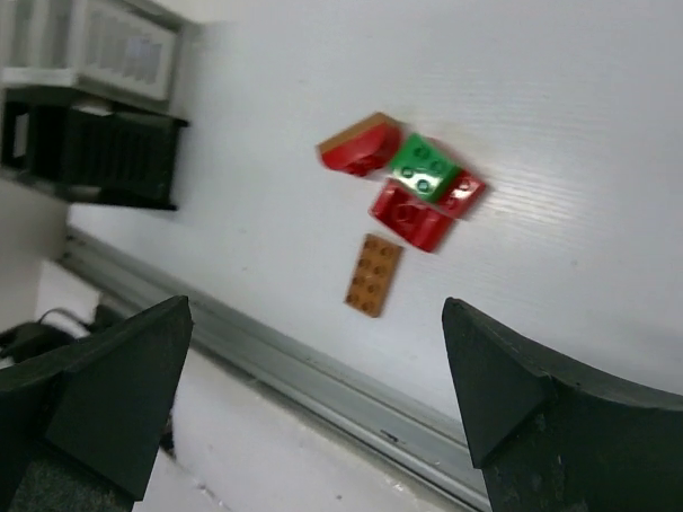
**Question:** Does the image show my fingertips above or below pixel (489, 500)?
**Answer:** above

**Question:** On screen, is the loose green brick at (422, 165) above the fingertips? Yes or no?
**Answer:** yes

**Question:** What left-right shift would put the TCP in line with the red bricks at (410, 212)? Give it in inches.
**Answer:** 2.5 inches to the right

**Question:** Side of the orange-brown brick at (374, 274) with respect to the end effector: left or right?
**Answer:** right

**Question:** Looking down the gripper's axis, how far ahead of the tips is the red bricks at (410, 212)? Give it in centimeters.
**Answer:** approximately 15.4 centimeters

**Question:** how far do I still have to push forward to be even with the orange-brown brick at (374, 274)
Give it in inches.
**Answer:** approximately 5.4 inches

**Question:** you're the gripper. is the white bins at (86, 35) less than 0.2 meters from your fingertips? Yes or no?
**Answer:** no

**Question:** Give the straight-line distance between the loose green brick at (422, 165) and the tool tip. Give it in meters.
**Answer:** approximately 0.186 meters

